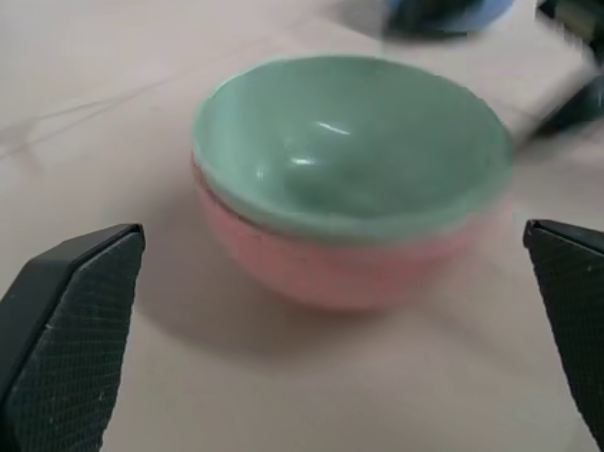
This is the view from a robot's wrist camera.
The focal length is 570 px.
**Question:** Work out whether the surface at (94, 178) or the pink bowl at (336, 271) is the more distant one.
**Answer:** surface at (94, 178)

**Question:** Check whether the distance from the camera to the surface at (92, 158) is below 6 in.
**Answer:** no

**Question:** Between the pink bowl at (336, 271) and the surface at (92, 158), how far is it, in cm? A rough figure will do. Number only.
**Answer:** 20

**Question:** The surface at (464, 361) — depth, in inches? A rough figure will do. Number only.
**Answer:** 9

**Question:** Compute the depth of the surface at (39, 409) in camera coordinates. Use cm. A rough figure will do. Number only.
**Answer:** 6

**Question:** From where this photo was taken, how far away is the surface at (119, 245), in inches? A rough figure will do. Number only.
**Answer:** 4

